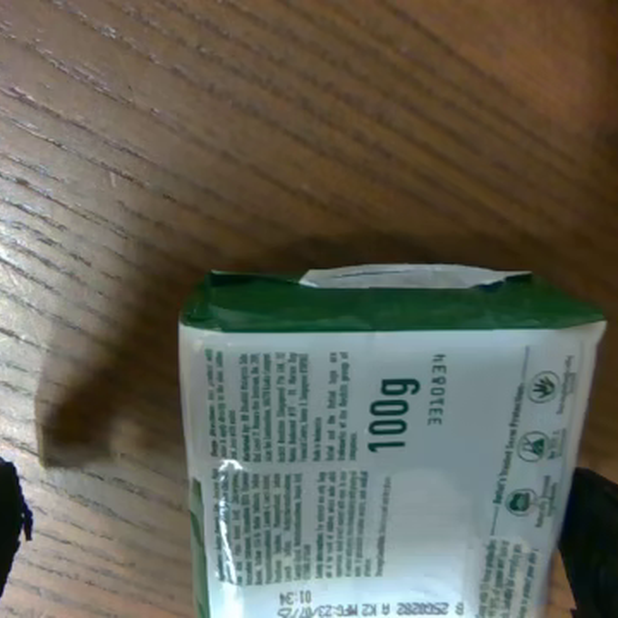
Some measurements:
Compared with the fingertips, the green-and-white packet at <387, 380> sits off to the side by 13 mm to the right.
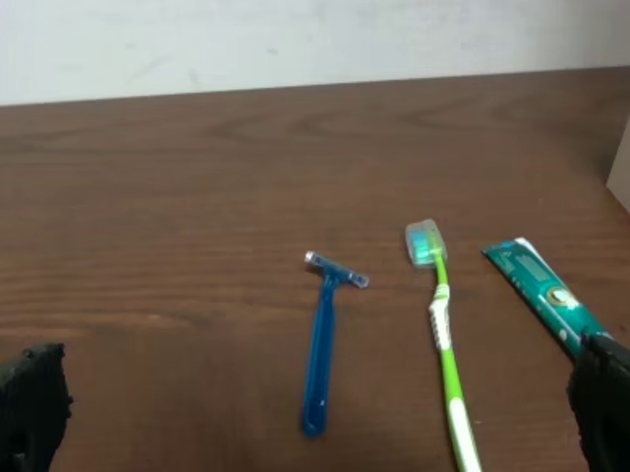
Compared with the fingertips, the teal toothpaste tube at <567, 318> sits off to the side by 147 mm to the right.
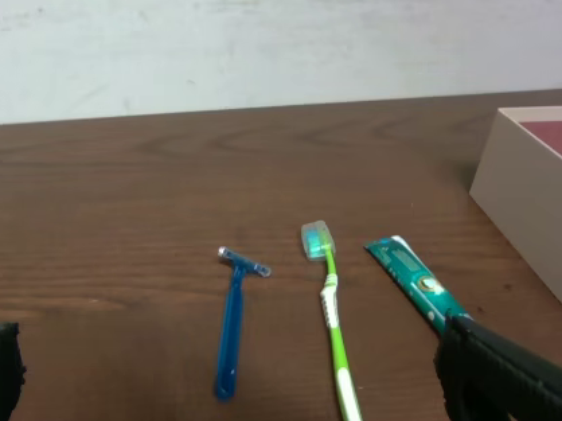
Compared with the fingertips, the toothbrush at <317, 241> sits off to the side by 80 mm to the right.
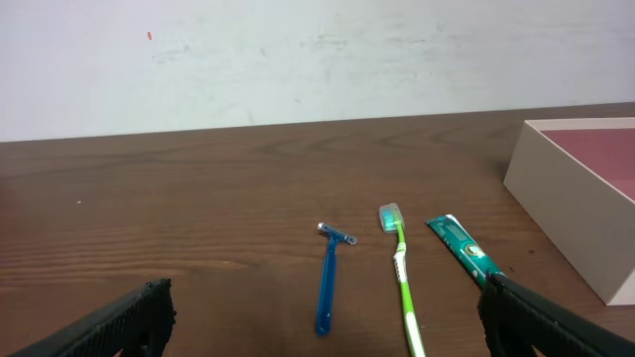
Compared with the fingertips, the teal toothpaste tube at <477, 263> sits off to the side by 147 mm to the right.
